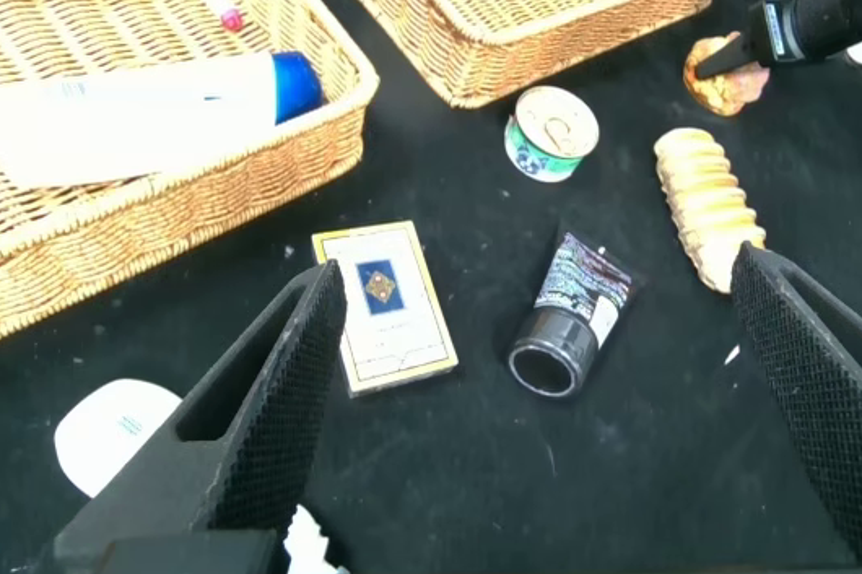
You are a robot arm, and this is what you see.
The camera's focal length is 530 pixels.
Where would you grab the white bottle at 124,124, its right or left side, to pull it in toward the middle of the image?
right
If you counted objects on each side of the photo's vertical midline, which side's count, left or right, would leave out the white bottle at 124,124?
right
